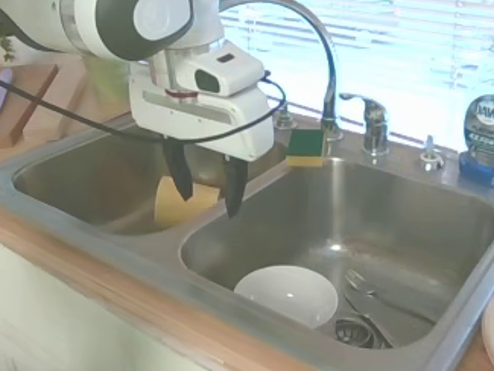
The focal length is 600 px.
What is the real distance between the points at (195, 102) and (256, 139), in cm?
8.7
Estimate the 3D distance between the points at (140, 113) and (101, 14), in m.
0.235
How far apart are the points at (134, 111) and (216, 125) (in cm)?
14.2
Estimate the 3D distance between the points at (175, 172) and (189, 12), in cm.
24.8
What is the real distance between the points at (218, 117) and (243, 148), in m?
0.046
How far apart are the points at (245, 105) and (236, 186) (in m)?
0.119
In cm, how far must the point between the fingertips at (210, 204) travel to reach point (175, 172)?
6.0
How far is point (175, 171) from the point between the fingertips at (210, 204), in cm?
6.1
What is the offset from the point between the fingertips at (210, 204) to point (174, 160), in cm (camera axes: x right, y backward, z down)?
-4.4, 1.2, -5.6
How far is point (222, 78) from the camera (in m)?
0.610
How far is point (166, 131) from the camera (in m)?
0.720
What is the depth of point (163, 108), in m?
0.704
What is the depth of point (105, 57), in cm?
54.8
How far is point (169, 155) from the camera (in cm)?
74.8
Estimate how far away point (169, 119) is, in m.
0.705
